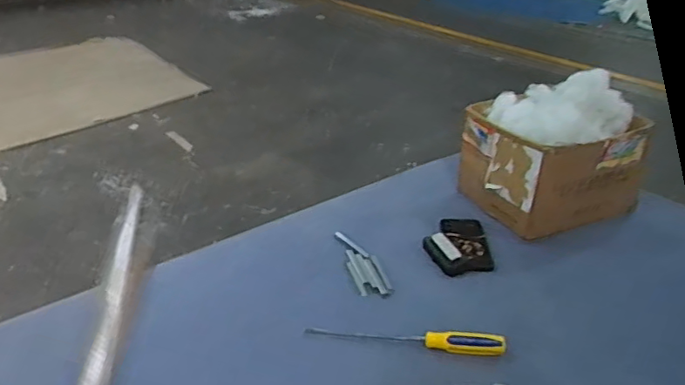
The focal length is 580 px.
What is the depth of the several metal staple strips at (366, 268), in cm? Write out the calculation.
Endpoints: (335, 231), (367, 295)
Physical size ~ 12.6 cm
Apparent size = sqrt((367 - 335)**2 + (295 - 231)**2) = 72 px
Depth = focal length * physical size / apparent size = 580 * 12.6 / 72 = 101.5 cm
